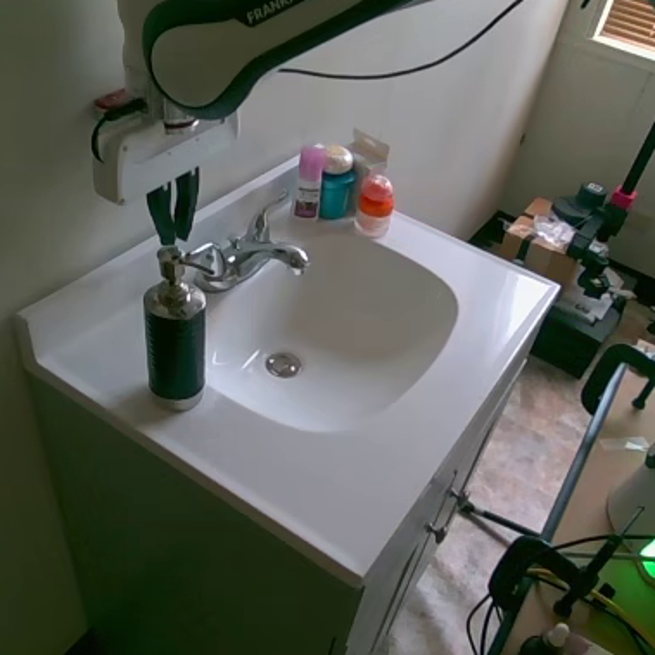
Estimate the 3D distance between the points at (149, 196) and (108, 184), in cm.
8.4
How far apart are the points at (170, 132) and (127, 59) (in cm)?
8.3
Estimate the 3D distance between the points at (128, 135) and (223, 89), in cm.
16.4
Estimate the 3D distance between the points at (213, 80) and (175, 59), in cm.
3.4
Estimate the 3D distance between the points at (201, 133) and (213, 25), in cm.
24.2
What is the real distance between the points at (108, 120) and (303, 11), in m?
0.249
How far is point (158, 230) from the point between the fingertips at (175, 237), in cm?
3.1
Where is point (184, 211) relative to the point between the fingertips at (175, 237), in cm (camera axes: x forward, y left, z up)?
-1.6, -1.4, 2.9
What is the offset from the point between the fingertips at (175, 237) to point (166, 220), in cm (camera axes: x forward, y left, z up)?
-4.6, 0.0, 1.3
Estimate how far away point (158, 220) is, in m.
0.813
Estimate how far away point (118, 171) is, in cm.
69.9
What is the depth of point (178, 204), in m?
0.839
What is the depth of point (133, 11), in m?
0.638
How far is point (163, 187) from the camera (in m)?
0.777
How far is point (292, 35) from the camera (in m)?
0.535
